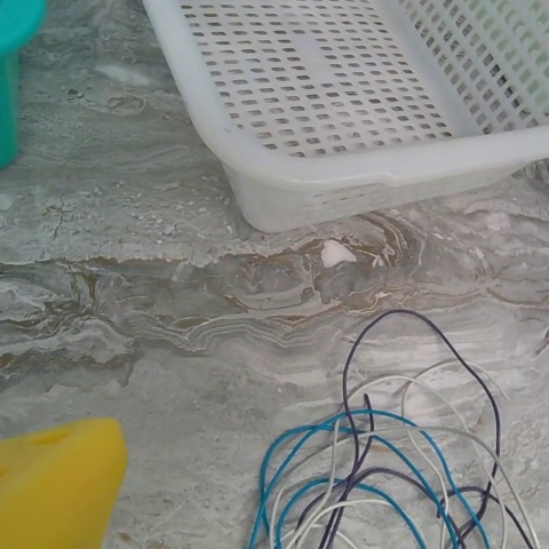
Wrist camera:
> Would the centre of the photo get closer to the marble if the marble were nudged slightly rightward?
Yes.
> Which half of the picture would contain the marble, right or left, after a flip that keeps the top and bottom edges where they are?
Right.
